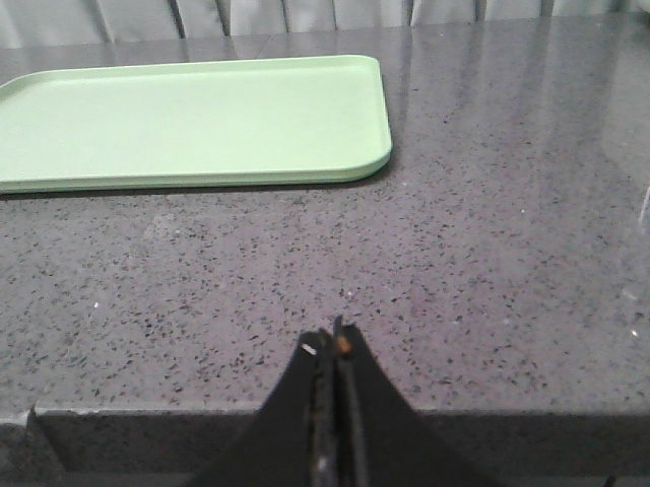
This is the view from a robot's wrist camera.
Lining up with the green tray at [299, 119] — what's the left/right and up/down move for the gripper, in inches? Round it. Just the number. Count left and down as positive.
Answer:
(1, -1)
Tell me the distance from the viewpoint to the green tray at [299, 119]. Measure in inches. Round it. Just the number.
Answer:
16
